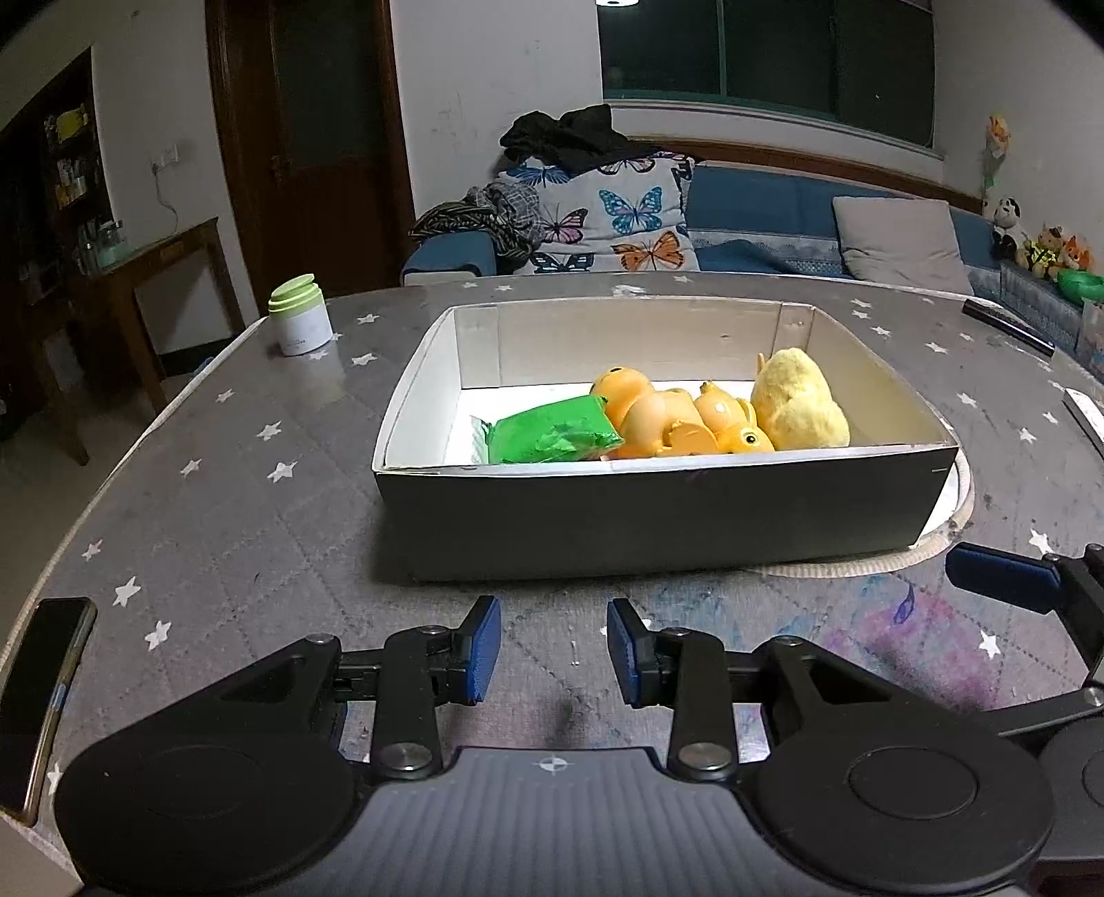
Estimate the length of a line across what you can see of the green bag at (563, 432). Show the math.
Actual span ≈ 6.3 cm
Opposite edges: (488, 447), (610, 423)
Span in the image = √((610 - 488)² + (447 - 423)²) = 124 px
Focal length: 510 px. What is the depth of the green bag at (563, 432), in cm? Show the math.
Depth = focal length · actual span / span in the image = 510 · 6.3 / 124 = 25.9 cm
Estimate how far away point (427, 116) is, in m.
1.572
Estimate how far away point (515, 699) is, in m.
0.203
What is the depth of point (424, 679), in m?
0.084
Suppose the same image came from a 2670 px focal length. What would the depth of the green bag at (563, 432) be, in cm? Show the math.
Depth = focal length · actual span / span in the image = 2670 · 6.3 / 124 = 135.7 cm
